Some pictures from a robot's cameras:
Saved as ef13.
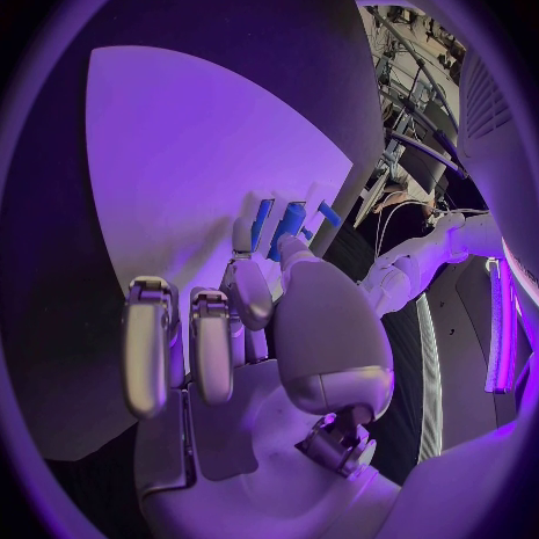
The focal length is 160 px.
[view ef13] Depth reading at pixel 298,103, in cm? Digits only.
10.2
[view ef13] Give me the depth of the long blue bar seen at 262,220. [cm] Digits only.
14.1
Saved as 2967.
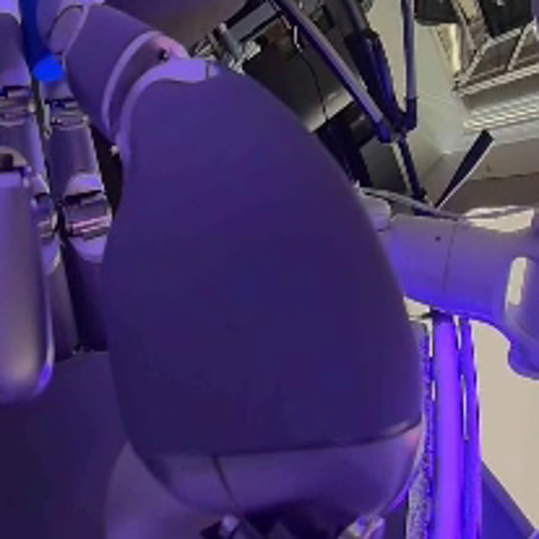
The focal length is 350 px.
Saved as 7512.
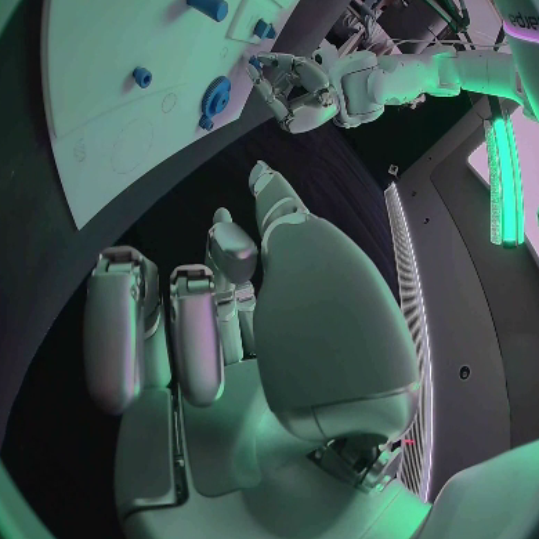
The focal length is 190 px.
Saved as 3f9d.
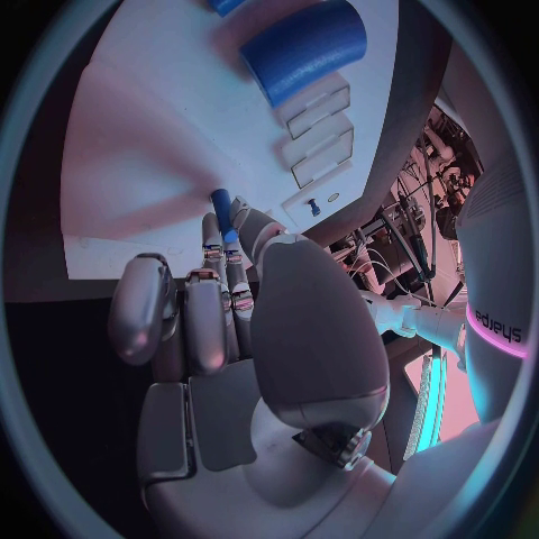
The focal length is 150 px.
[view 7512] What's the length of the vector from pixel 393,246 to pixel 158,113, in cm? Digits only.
292.0
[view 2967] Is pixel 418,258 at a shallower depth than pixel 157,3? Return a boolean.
false
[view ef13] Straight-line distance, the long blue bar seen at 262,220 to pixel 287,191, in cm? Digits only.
4.7
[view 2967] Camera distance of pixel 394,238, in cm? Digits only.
46.4
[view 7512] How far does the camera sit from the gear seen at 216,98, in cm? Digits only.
23.4
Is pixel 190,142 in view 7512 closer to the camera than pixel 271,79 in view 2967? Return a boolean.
true
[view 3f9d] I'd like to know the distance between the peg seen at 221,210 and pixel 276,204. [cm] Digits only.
10.1
